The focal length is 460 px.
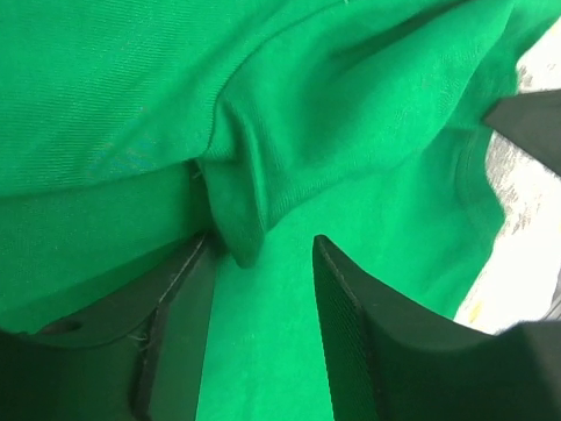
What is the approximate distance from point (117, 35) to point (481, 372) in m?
0.10

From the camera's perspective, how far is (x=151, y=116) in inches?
4.58

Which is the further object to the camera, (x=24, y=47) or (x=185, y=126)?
(x=185, y=126)

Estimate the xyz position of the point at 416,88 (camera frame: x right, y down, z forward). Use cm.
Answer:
(4.2, -3.7, 14.0)

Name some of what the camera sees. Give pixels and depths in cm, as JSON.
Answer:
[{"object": "green cloth", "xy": [76, 45], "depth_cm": 10.0}]

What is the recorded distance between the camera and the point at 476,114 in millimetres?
198

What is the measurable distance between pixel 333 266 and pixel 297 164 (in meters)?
0.03

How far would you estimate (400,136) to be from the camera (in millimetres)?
139

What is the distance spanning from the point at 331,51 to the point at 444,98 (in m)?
0.04

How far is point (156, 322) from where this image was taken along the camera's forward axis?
7.8cm

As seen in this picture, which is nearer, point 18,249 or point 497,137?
point 18,249

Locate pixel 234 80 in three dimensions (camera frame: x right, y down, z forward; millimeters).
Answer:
(-13, -36, 124)

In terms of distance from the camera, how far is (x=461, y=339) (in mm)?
67

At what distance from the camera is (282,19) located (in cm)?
13.2

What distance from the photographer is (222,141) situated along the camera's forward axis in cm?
12.3

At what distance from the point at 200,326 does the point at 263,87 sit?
6.7cm

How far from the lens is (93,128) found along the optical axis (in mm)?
108

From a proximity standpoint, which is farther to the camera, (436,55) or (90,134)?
(436,55)
